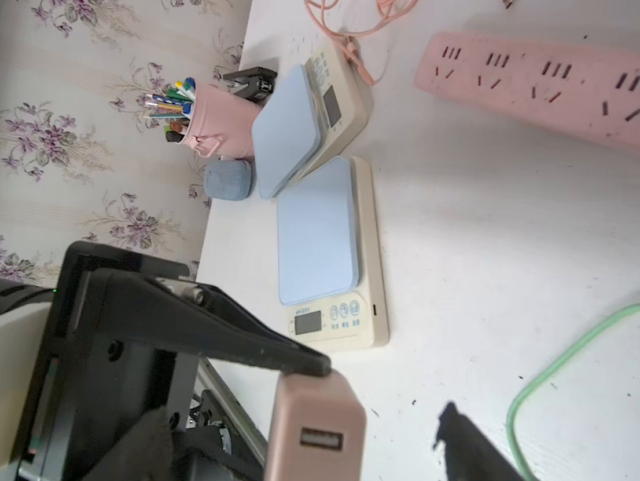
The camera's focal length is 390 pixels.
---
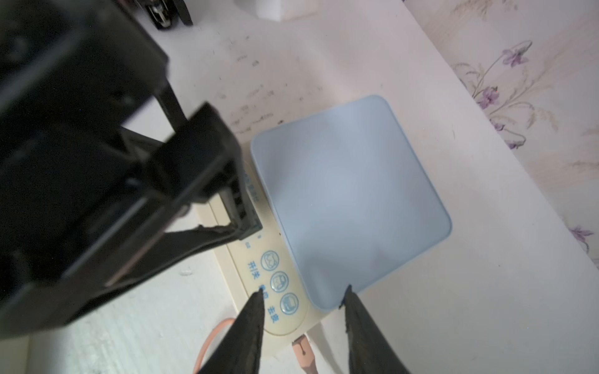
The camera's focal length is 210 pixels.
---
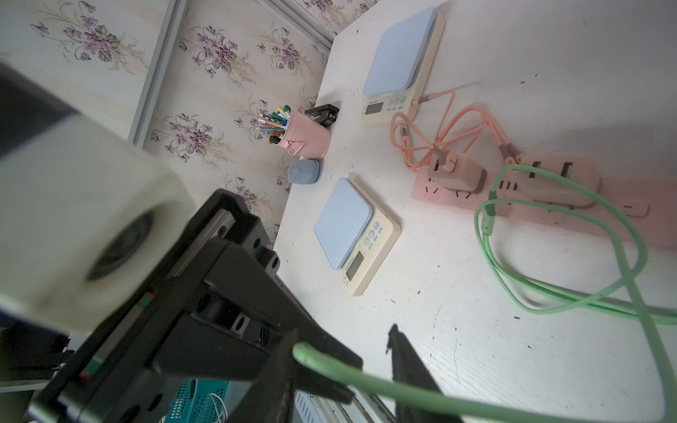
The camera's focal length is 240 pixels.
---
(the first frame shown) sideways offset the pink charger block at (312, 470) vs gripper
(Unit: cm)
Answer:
0.3 cm right
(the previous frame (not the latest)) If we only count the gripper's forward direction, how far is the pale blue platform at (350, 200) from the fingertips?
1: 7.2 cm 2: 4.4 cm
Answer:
1
